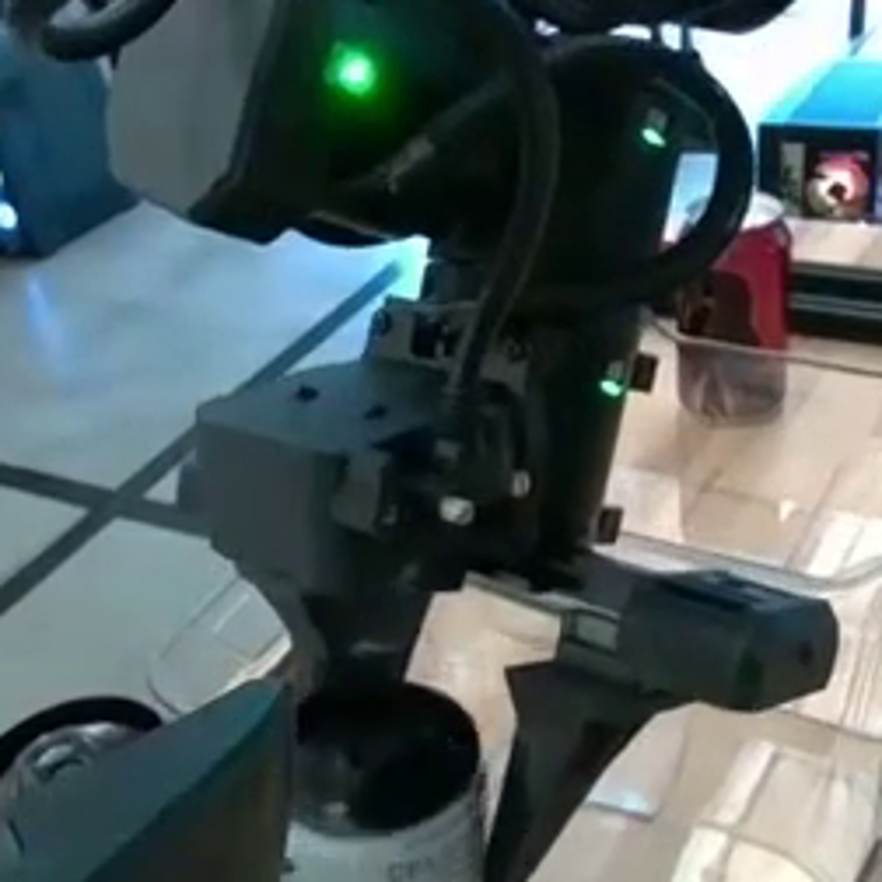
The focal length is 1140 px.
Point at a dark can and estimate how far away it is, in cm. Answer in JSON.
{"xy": [733, 306], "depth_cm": 63.5}
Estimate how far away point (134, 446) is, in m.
2.437
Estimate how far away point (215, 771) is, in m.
0.084
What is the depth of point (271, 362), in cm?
268.3
